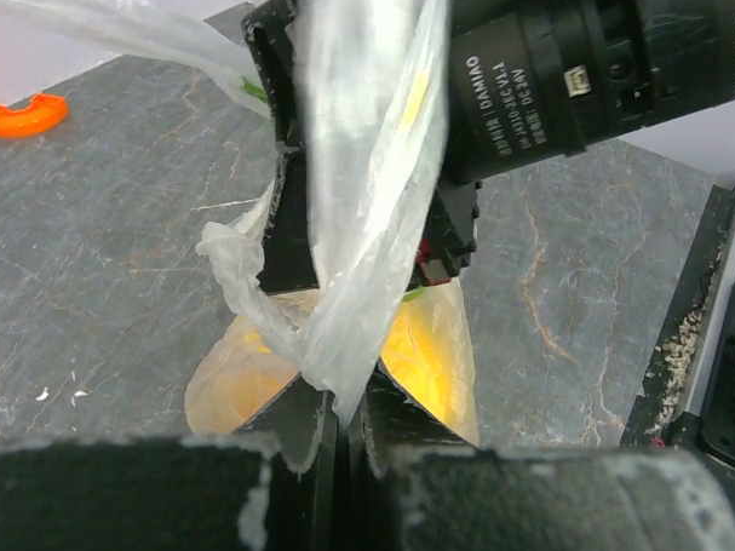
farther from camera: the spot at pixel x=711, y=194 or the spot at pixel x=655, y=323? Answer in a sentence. Out of the spot at pixel x=711, y=194 and the spot at pixel x=655, y=323, the one further from the camera is the spot at pixel x=711, y=194.
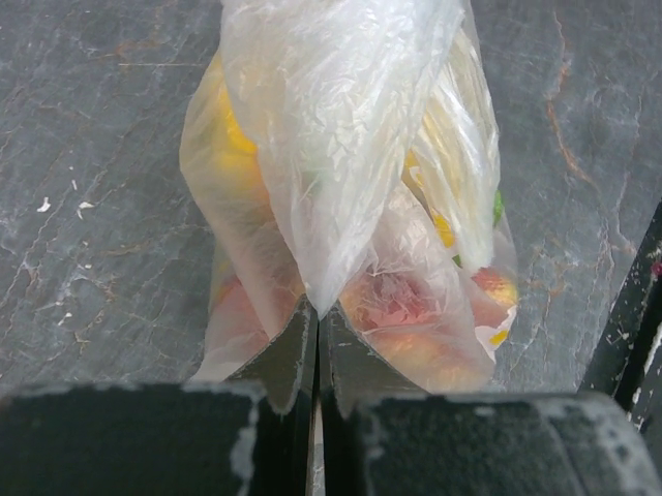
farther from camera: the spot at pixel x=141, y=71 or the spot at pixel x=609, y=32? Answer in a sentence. Out of the spot at pixel x=141, y=71 and the spot at pixel x=609, y=32, the one further from the camera is the spot at pixel x=609, y=32.
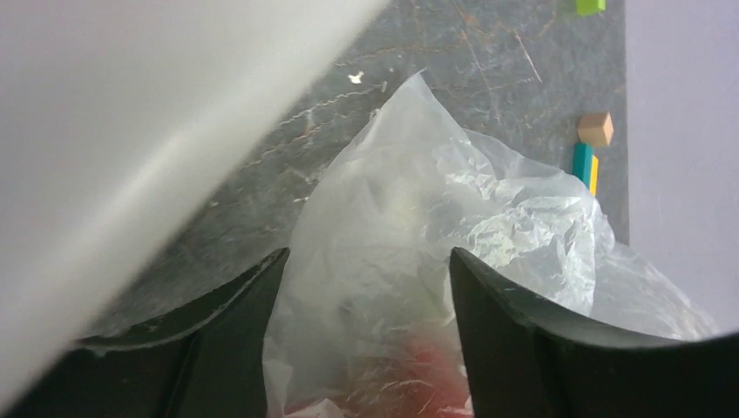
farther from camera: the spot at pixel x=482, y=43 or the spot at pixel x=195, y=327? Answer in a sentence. Out of the spot at pixel x=482, y=43 and the spot at pixel x=195, y=327, the one further from the camera is the spot at pixel x=482, y=43.
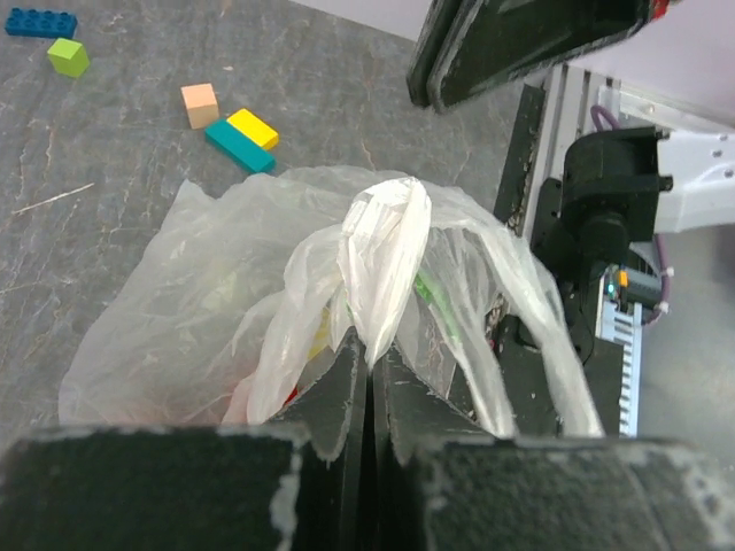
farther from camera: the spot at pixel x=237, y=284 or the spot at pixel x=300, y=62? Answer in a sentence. Out of the spot at pixel x=237, y=284 and the spot at pixel x=300, y=62, the one further from the camera is the spot at pixel x=300, y=62.
